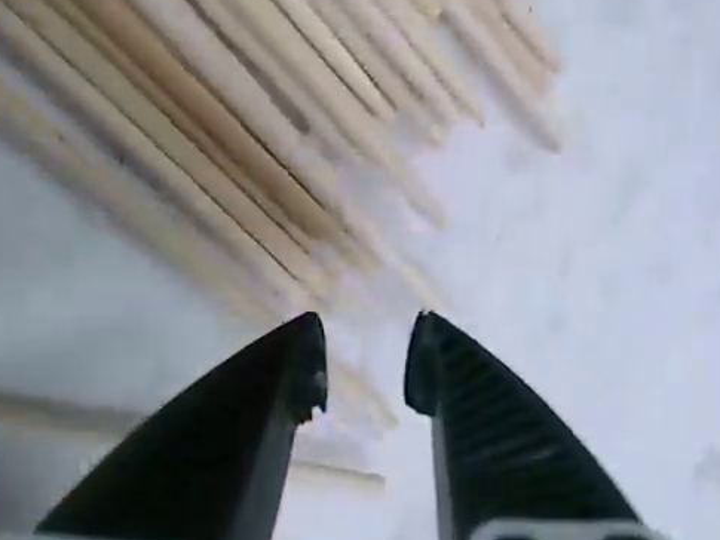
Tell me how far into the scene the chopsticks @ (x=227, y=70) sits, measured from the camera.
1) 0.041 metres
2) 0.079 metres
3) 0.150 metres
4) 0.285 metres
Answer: 3)
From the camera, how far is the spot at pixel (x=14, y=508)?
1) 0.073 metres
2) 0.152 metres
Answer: 2)
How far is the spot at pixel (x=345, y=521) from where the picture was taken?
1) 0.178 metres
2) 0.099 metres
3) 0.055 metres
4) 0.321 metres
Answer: 1)
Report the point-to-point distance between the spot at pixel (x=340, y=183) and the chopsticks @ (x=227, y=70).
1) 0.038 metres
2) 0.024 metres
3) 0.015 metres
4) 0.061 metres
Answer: 1)
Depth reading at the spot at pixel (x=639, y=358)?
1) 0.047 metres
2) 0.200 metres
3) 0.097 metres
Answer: 2)
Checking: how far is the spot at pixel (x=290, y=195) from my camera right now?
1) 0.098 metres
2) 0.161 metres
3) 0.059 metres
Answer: 2)
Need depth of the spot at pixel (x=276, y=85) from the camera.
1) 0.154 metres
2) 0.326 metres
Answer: 1)
